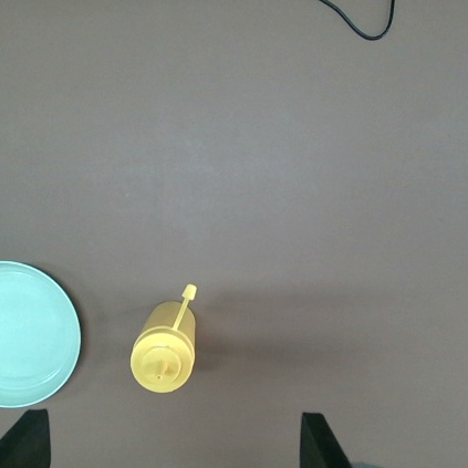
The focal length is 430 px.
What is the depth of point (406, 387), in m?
0.589
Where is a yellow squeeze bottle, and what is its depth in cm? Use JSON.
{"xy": [164, 347], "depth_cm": 41.1}
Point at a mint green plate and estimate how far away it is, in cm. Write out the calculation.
Location: (7, 338)
Edge pixels: (6, 261), (6, 406)
Apparent size = 406 - 261 = 145 px
Real size: about 19.6 cm
Distance from the camera = focal length * real size / apparent size = 430 * 19.6 / 145 = 58.1 cm
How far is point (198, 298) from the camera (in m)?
0.578
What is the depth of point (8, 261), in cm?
55.2
